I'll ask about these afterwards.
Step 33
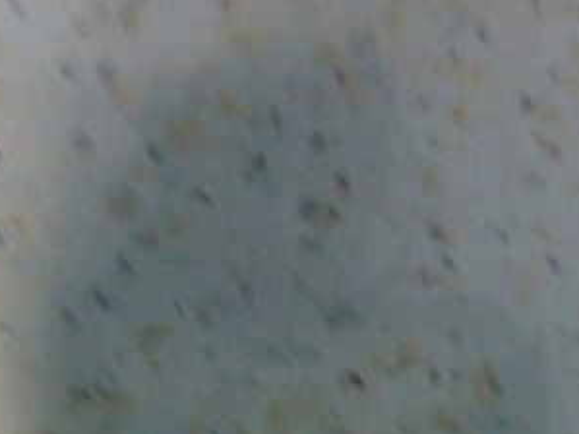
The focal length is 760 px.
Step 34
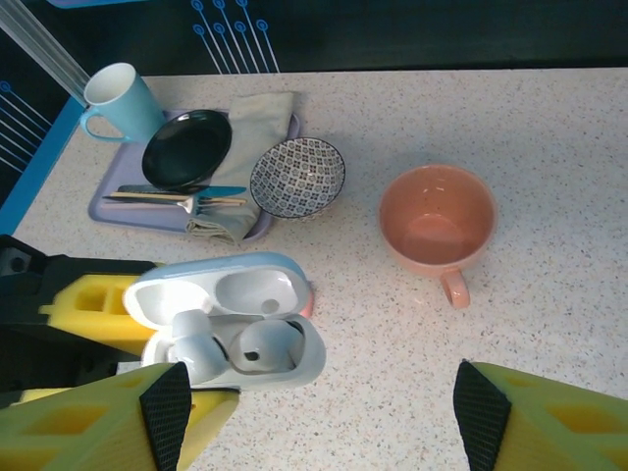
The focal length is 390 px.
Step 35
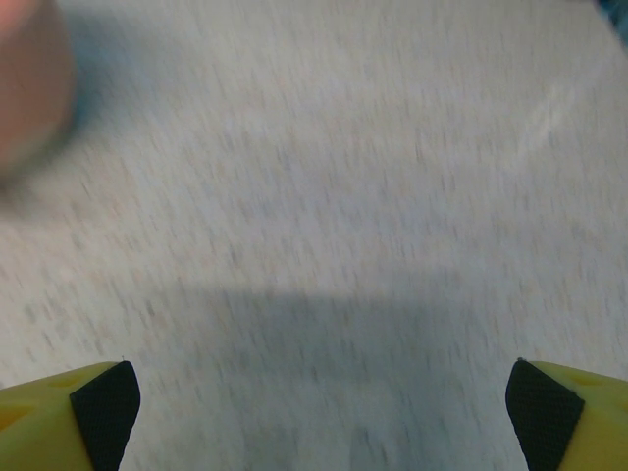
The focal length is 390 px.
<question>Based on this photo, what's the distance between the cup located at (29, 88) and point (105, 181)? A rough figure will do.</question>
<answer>53 millimetres.</answer>
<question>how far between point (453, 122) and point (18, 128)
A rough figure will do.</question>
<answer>246 millimetres.</answer>
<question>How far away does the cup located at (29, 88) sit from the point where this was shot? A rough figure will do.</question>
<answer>160 millimetres.</answer>
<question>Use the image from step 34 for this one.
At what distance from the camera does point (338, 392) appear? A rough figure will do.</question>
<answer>401 millimetres.</answer>
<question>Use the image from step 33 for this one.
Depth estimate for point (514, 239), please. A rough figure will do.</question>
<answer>91 millimetres.</answer>
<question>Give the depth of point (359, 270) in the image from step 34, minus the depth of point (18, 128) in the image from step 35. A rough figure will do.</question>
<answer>291 millimetres.</answer>
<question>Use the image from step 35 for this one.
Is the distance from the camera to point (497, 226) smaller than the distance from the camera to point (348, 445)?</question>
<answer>Nope.</answer>
